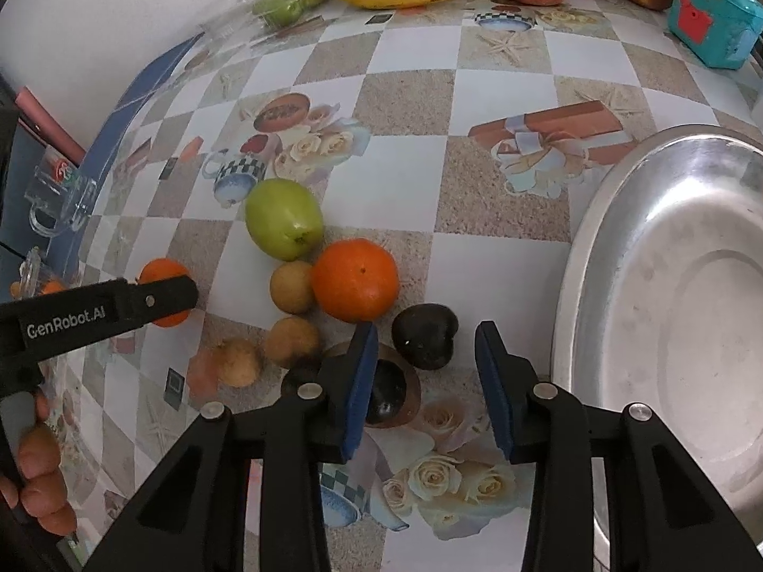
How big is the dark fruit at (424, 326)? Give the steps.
Real span ≈ 2.6 cm
Endpoints: (416, 366), (430, 303)
Apparent span = √((430 − 416)² + (366 − 303)²) = 65 px
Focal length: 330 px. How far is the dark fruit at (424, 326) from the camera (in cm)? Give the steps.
Distance = focal length × real span ÷ apparent span = 330 × 2.6 ÷ 65 = 13.2 cm
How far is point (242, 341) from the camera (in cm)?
13.7
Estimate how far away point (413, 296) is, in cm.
14.7
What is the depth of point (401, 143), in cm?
18.2
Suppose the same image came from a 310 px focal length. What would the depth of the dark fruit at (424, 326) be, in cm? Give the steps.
Distance = focal length × real span ÷ apparent span = 310 × 2.6 ÷ 65 = 12.4 cm
